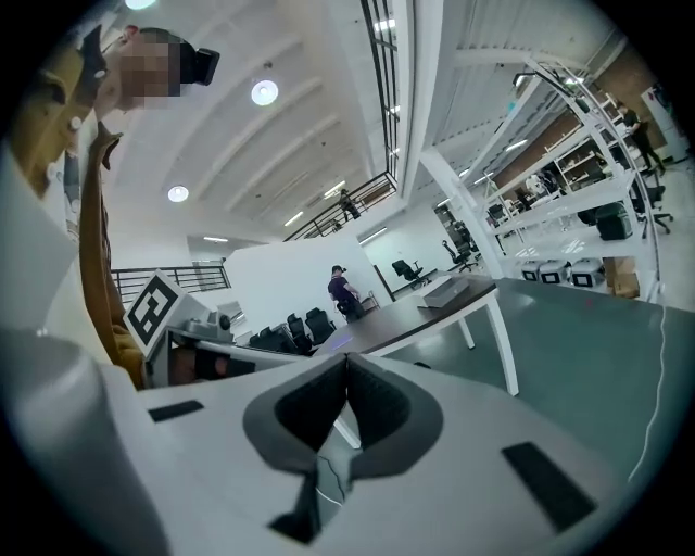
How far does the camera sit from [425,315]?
808 millimetres

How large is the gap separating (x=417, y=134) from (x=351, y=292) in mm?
2845

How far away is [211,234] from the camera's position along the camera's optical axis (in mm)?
5153

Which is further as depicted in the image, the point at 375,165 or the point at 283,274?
the point at 375,165

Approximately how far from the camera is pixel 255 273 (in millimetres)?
4300

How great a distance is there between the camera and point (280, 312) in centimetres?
408.4

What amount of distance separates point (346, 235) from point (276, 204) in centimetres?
543.4

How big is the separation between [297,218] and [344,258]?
6112mm

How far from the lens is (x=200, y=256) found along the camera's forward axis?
18.581 ft

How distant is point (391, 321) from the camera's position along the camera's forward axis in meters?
1.02

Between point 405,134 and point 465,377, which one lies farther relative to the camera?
point 405,134

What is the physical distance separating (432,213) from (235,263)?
23.642ft

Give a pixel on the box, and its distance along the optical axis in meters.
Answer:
[452,291], 0.785 meters

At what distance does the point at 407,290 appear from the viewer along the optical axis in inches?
220.19

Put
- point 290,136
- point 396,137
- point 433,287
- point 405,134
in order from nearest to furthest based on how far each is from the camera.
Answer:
point 433,287
point 405,134
point 396,137
point 290,136

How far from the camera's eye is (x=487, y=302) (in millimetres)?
636

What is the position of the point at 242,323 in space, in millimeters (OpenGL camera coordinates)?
(-4116, -1855, -5687)

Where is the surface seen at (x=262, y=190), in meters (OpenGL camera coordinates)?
(-3.509, 3.518, -5.875)
